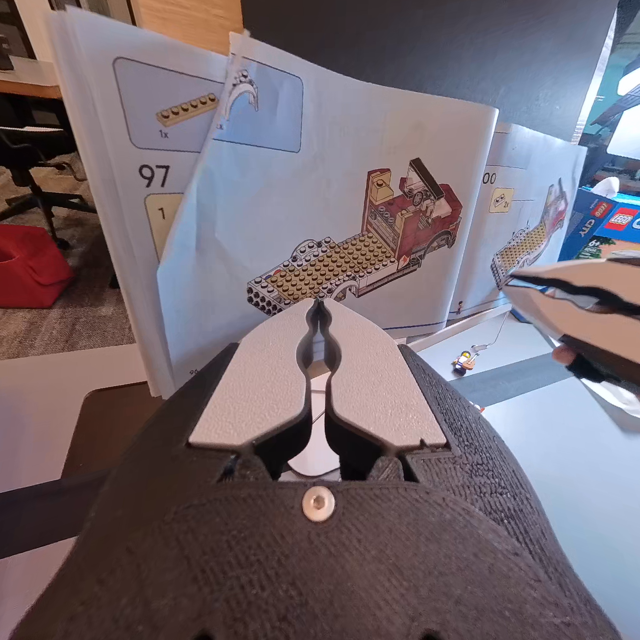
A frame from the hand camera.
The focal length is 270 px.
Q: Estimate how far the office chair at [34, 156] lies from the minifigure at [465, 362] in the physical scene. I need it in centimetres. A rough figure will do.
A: Around 220 cm
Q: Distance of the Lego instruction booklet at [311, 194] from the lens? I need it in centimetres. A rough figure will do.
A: Around 12 cm
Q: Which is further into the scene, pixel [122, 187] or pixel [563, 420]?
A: Pixel [563, 420]
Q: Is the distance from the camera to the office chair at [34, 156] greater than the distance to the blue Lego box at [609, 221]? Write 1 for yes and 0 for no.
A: 1
